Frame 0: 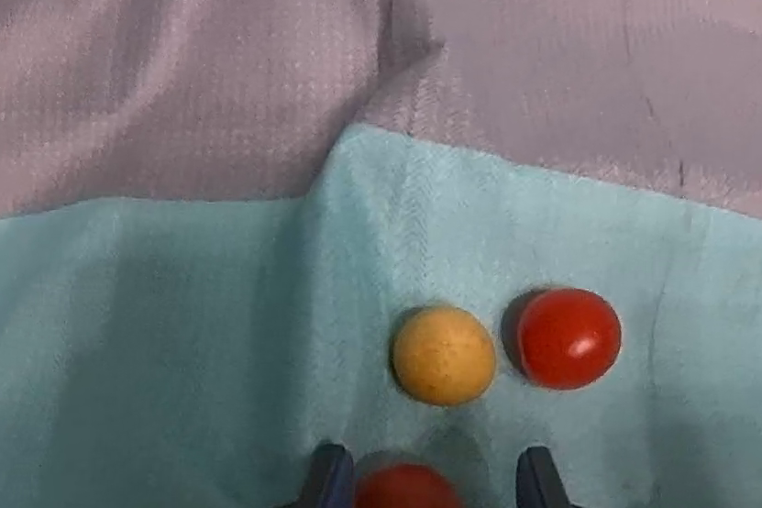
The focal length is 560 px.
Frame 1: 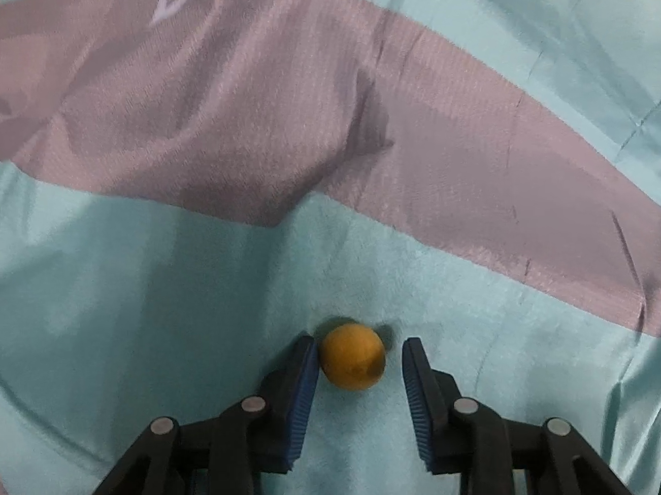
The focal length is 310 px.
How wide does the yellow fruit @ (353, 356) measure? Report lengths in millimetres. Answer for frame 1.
26 millimeters.
